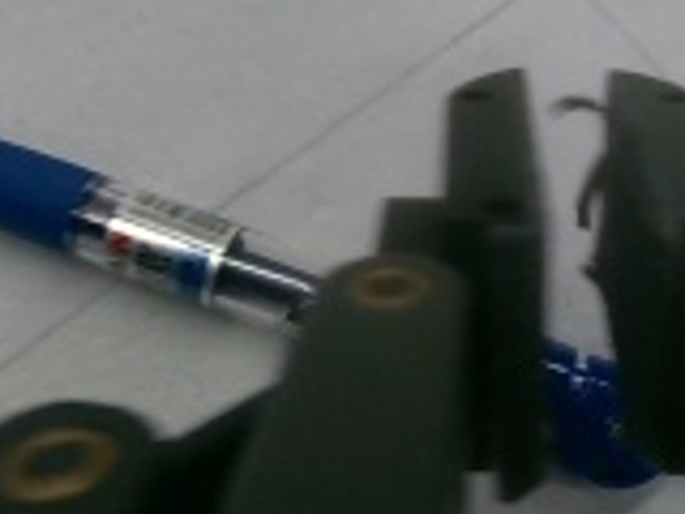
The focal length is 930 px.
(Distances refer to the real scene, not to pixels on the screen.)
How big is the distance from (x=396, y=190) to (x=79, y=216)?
0.043m

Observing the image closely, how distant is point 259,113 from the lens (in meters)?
0.143

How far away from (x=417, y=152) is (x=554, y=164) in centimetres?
2.1

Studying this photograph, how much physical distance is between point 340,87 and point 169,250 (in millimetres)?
36

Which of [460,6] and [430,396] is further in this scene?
[460,6]

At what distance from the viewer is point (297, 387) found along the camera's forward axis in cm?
6.9

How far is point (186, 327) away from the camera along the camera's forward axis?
13.5cm

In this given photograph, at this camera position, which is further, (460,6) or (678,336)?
(460,6)

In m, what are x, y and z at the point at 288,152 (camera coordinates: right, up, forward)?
(-0.007, 0.016, 0.141)

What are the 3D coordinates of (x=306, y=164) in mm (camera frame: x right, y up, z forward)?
(-5, 14, 140)

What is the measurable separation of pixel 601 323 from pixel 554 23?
0.163 feet

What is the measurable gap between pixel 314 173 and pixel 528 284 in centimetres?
6.2

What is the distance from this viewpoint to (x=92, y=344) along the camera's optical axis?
13.5 cm

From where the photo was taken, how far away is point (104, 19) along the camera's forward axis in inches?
5.84

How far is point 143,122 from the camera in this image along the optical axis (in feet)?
0.471

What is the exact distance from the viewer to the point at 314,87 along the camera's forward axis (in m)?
0.143

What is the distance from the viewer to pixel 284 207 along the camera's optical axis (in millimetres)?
139

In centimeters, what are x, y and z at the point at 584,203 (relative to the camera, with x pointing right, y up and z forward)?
(3.5, 0.8, 13.0)

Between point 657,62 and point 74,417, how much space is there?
0.351 feet

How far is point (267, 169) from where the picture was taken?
0.140 m
